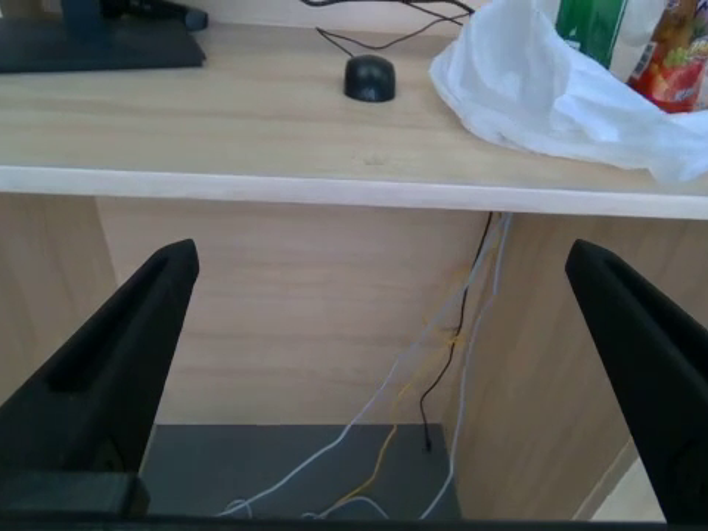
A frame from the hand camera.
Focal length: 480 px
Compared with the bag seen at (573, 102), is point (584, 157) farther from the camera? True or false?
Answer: True.
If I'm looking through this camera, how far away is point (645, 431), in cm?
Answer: 9.8cm.
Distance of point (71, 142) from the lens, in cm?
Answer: 33.9cm.
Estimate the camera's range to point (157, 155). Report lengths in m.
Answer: 0.329m.
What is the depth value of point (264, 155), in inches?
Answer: 13.5in.
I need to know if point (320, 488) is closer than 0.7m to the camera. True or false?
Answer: False.
